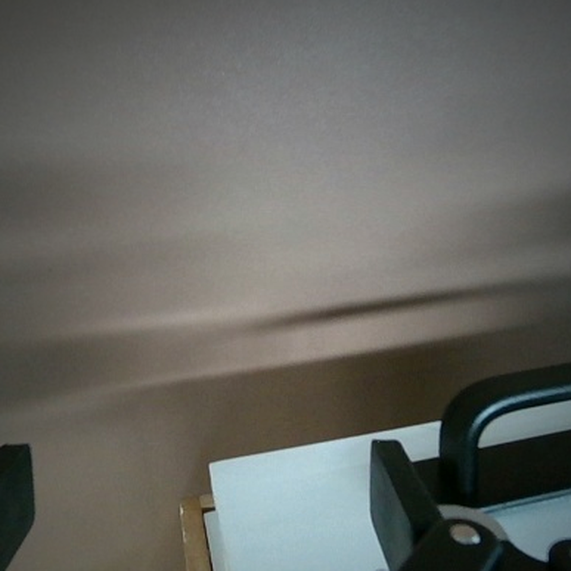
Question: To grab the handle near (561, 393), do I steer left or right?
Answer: right

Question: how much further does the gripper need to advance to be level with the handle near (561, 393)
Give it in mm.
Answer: 36 mm

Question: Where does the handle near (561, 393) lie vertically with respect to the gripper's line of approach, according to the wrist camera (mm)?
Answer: up by 4 mm

